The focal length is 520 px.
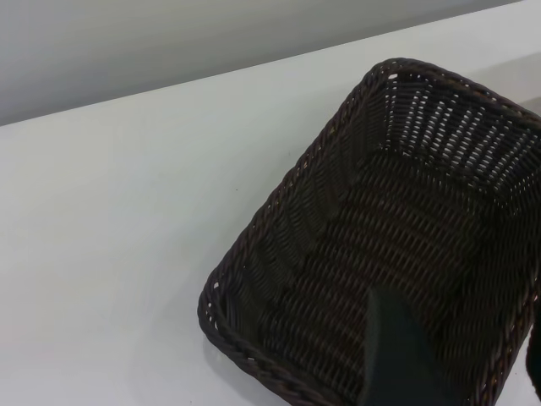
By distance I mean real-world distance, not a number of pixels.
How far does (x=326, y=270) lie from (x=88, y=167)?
0.298m

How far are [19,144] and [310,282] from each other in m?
0.382

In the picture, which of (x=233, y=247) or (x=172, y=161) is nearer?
(x=233, y=247)

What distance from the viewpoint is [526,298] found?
1.275 feet

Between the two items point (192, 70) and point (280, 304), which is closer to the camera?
point (280, 304)

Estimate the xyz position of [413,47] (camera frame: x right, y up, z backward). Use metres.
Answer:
(0.178, 0.210, -0.676)

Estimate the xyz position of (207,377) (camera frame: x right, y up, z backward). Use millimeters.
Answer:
(-63, -153, -474)

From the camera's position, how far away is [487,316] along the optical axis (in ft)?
1.354

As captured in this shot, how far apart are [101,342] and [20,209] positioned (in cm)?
18.2

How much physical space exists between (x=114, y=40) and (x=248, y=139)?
0.763ft

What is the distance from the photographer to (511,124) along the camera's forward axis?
482 millimetres

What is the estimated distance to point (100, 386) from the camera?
1.551ft

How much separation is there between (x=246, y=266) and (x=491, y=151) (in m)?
0.273

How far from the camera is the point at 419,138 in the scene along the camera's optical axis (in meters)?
0.556

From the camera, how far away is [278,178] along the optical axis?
582 mm

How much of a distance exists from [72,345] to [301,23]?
0.510 meters

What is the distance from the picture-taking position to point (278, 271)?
47.6 centimetres

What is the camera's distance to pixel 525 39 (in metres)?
0.670

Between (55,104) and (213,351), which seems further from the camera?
(55,104)

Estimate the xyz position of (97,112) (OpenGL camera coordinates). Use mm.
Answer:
(-219, 118, -639)

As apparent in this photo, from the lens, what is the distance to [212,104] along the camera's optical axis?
641 millimetres
